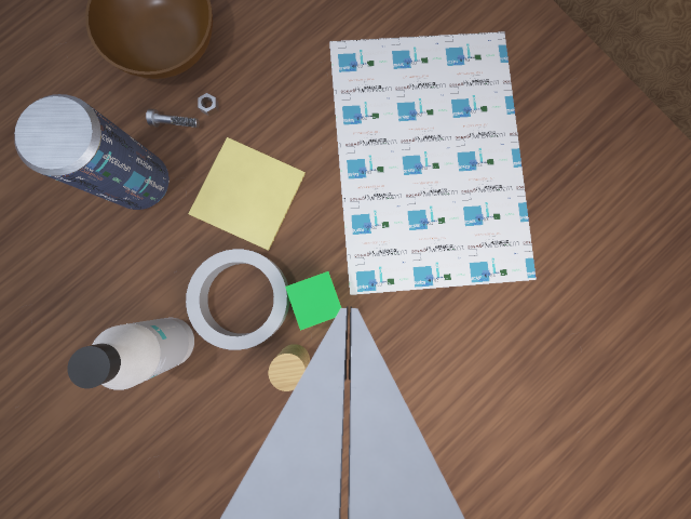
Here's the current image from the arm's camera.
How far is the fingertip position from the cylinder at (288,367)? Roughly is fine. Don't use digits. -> Twenty centimetres
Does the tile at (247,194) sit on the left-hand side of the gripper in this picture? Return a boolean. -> True
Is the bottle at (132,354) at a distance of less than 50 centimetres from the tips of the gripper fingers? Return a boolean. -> True
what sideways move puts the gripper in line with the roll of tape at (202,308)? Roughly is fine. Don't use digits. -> Fifteen centimetres to the left
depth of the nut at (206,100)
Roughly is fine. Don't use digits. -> Forty centimetres
